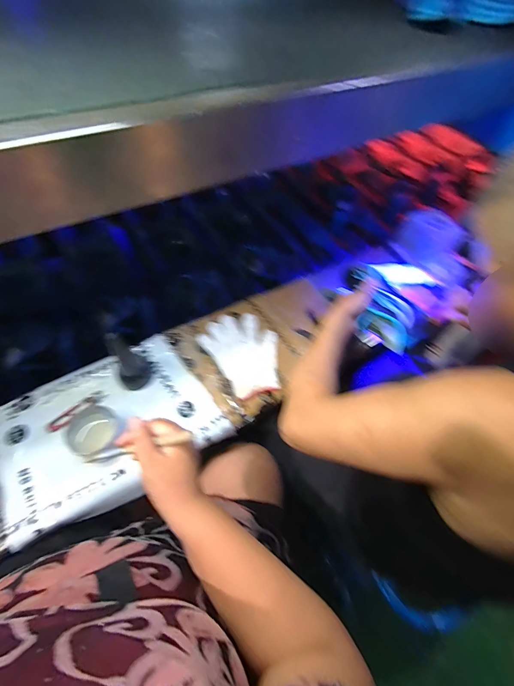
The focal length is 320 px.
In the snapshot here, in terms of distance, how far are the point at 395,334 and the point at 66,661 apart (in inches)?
23.40

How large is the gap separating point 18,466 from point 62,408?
108 mm

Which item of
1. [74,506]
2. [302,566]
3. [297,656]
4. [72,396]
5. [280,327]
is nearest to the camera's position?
[297,656]

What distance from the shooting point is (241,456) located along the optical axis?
2.089 feet

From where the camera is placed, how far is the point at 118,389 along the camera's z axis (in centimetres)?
61.4

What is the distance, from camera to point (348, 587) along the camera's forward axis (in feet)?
3.424

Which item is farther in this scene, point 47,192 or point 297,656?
point 47,192

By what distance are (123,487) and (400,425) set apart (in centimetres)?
44.9

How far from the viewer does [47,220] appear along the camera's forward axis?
1.175 ft

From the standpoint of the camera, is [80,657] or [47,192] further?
[47,192]

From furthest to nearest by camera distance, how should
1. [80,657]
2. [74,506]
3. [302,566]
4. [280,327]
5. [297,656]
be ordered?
1. [302,566]
2. [280,327]
3. [74,506]
4. [297,656]
5. [80,657]

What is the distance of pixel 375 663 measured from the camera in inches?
36.05

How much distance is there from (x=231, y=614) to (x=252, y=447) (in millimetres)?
354

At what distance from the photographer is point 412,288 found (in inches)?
31.58

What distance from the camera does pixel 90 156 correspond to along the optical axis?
1.102 feet

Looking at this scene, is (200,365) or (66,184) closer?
(66,184)

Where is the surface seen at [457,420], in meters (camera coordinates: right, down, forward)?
(0.212, 0.081, 0.335)

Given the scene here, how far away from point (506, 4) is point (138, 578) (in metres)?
1.254

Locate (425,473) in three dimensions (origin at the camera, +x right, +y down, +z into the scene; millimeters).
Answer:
(199, 154, 374)

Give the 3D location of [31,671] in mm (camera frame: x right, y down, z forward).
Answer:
(-145, 211, 204)

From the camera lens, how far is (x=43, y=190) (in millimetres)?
334

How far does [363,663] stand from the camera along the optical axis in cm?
29.6

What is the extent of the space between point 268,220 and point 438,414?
813mm
